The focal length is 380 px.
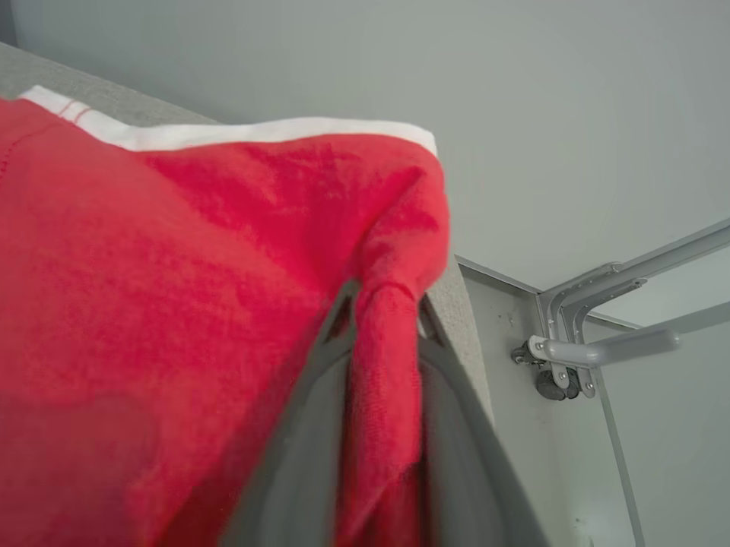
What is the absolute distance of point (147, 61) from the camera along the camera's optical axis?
396 mm

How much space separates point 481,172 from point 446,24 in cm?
21.0

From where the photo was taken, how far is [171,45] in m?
0.38

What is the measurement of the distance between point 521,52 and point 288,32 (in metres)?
0.24

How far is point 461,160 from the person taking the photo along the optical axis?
0.50m

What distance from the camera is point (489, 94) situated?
415 mm

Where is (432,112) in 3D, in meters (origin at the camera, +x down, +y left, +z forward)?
(-0.197, -0.081, 0.443)

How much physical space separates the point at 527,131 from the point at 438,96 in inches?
4.84

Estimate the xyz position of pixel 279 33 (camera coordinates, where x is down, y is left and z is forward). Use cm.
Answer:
(-24.2, 8.6, 37.0)

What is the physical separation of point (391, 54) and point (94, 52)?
310mm

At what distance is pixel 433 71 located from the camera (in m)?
0.40

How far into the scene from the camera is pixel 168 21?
36.1 centimetres

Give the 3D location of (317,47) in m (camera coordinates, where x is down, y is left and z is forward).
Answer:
(-0.235, 0.050, 0.381)

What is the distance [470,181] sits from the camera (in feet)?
1.75

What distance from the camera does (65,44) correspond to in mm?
379

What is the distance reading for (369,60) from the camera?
0.39 m

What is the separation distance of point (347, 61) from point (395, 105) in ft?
0.25
